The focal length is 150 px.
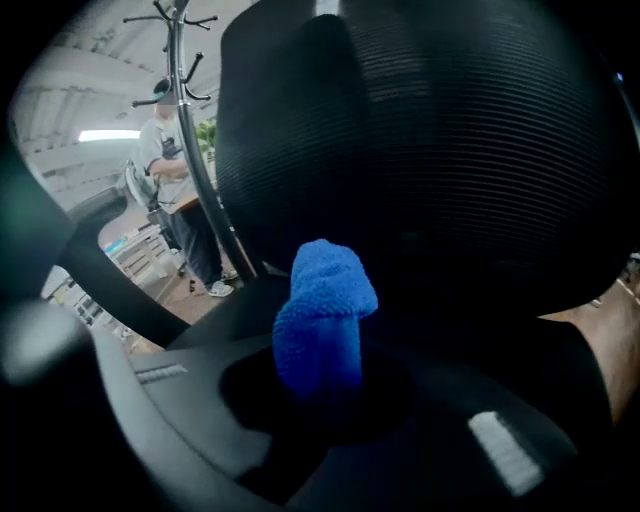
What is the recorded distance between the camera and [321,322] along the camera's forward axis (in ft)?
0.207

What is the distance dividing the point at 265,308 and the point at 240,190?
5.88 inches

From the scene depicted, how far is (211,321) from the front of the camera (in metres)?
0.169

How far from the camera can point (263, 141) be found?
0.104 metres

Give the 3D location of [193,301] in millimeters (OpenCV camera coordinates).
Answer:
(-1129, 417, 1072)

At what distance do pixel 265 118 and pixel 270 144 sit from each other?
23mm

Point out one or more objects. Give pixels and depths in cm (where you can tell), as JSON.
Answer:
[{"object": "ribbed black backrest", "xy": [429, 139]}, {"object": "standing person", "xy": [161, 161]}, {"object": "cloth", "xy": [323, 314], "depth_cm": 6.3}, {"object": "coat rack", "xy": [195, 150], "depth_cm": 28.0}]

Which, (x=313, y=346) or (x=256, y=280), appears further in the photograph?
(x=256, y=280)

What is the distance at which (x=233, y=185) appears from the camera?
0.483ft

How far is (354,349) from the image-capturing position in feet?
0.212

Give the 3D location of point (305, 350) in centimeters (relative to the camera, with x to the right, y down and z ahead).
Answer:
(-0.7, 4.4, 6.2)

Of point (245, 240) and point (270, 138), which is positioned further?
point (245, 240)

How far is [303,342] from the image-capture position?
62 millimetres

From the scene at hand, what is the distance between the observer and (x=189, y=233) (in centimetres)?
82.5

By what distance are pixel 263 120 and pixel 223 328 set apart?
8.85 inches

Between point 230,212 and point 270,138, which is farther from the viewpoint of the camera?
point 230,212

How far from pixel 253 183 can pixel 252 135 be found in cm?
4.4

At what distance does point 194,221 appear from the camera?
2.693 ft
